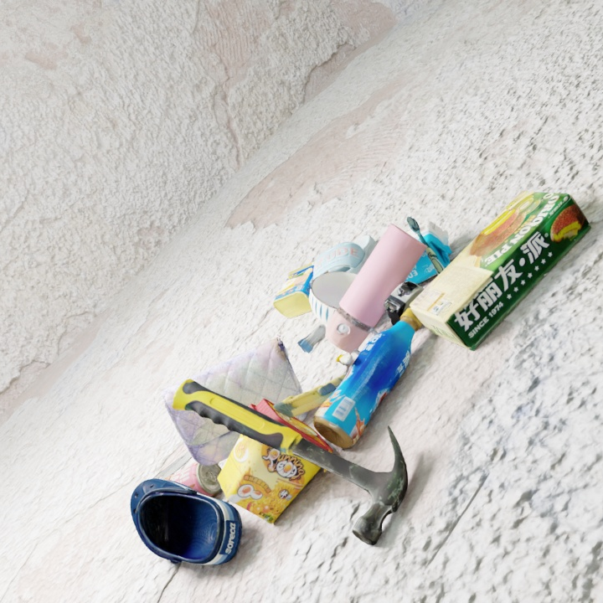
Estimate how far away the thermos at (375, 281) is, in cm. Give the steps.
Edge pixels: (409, 234), (337, 348)
Real span parallel to the image plane ~ 20.2 cm
Span in the image = sqrt((409 - 337)**2 + (348 - 234)**2) = 135 px
Focal length ~ 770 px
Distance = focal length * real span / span in the image = 770 * 20.2 / 135 = 115.2 cm
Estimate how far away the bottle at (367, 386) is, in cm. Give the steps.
Edge pixels: (415, 316), (327, 440)
Real span parallel to the image plane ~ 20.6 cm
Span in the image = sqrt((415 - 327)**2 + (440 - 316)**2) = 152 px
Distance = focal length * real span / span in the image = 770 * 20.6 / 152 = 104.4 cm
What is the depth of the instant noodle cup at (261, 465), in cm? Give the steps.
Edge pixels: (303, 422), (231, 504)
Real span parallel to the image plane ~ 14.3 cm
Span in the image = sqrt((303 - 231)**2 + (504 - 422)**2) = 109 px
Distance = focal length * real span / span in the image = 770 * 14.3 / 109 = 101.0 cm
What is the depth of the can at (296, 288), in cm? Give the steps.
Edge pixels: (294, 270), (294, 317)
Real span parallel to the image plane ~ 9.3 cm
Span in the image = 317 - 270 = 47 px
Distance = focal length * real span / span in the image = 770 * 9.3 / 47 = 152.4 cm
